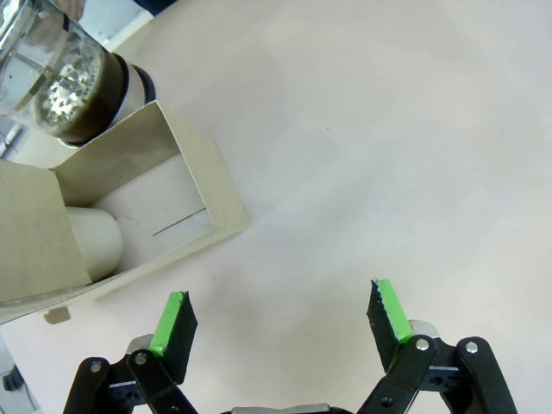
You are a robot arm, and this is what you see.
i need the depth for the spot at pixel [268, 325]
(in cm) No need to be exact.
24 cm
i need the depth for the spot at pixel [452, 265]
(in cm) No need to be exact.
22 cm
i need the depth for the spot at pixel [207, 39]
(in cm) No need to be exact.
27 cm
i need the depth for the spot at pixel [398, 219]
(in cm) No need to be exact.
23 cm
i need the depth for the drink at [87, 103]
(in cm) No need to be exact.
18 cm
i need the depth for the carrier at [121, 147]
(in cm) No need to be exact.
19 cm
